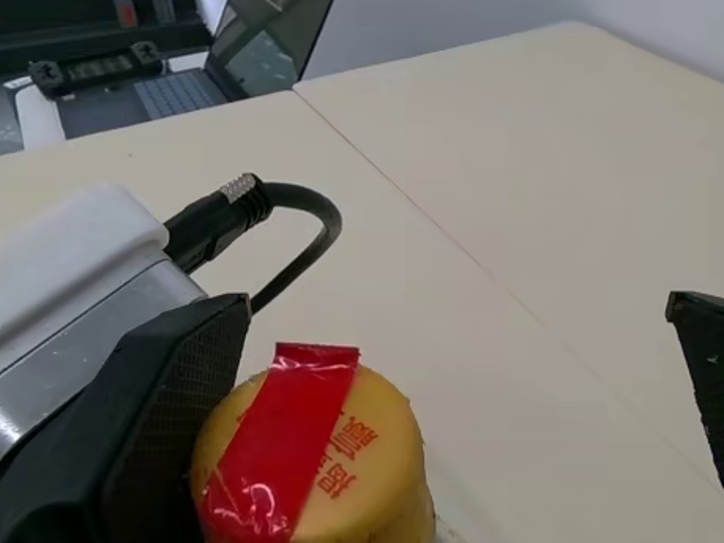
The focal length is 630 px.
> camera to the spot at pixel (188, 319) distance pls
Use cm. Return JSON.
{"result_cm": 8.4}
> Length of the straight line joining the spot at pixel (188, 319) and the spot at pixel (319, 477)? Use cm. Return JSON.
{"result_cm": 2.9}
> Measured from the camera, is the spot at pixel (530, 18) farther than the spot at pixel (275, 479)? Return JSON.
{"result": true}
> Find the depth of the spot at pixel (319, 477). Use cm. Return JSON.
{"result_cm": 6.9}
